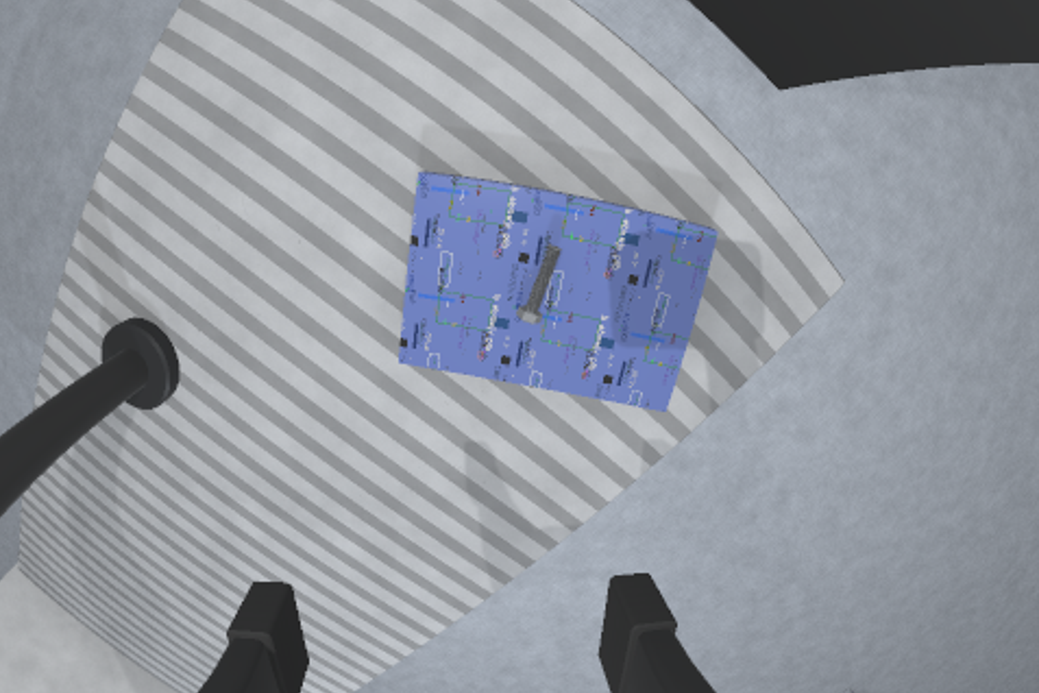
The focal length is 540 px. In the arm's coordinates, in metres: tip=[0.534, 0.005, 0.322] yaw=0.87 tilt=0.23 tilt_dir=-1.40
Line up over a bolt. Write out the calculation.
Bolt: at (539, 286)
Spot straight below the gripper: (513, 291)
Offset right in the image ≈ 0.018 m
Offset up in the image ≈ 0.007 m
Image right, in the arm's axes = (cos(yaw), sin(yaw)) = (cos(0.87), sin(0.87)) = (0.645, 0.764)
Image up, in the arm's axes = (-sin(yaw), cos(yaw)) = (-0.764, 0.645)
Move = offset right · image right + offset up · image up = 0.018 · (0.645, 0.764) + 0.007 · (-0.764, 0.645) = (0.006, 0.018) m
New position = tip + move = (0.534, 0.005) + (0.006, 0.018) = (0.540, 0.023) m
Length of the move = √(0.006² + 0.018²) = 0.019 m
Lined up already (within 0.02 m)? 0.019 < 0.02, so yes
